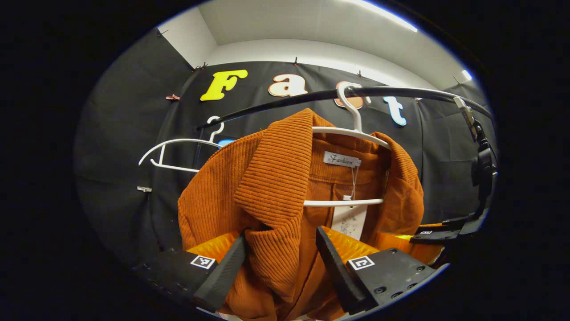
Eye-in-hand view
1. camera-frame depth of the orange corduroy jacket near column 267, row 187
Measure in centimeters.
I'd say 10.8 centimeters.
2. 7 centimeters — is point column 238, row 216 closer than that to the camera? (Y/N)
N
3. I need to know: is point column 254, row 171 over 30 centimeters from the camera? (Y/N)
N
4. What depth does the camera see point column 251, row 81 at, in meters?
It's about 0.748 meters away.
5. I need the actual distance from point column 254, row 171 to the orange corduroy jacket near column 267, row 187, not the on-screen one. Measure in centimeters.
approx 1.8 centimeters
